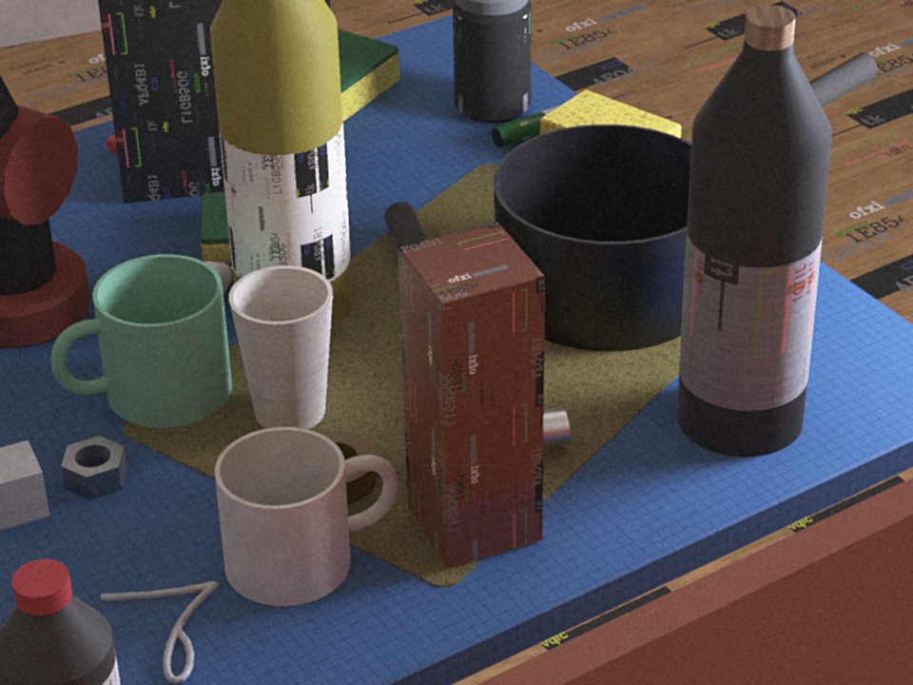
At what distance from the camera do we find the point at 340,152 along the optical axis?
151.1cm

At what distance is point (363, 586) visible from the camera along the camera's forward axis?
1.342 m

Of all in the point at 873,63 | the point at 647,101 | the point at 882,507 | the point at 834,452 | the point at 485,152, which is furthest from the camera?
the point at 647,101

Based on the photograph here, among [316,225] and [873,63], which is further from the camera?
[873,63]

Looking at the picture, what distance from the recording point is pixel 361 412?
1488mm

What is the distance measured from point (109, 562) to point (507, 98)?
2.034 feet

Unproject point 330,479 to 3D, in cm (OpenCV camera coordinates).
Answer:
(-8.0, 8.7, 134.9)

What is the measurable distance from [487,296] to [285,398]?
0.254m

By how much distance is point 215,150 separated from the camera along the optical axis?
1.709 metres

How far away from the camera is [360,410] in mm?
1490

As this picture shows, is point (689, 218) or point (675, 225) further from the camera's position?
point (675, 225)

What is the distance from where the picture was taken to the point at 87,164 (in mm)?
1776

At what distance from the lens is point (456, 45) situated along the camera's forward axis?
1792mm

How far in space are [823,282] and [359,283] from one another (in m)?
0.355

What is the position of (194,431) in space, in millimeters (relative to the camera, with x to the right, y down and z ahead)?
(-183, 62, 1474)

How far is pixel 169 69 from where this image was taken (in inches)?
65.37

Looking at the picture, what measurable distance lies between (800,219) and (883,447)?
200 millimetres
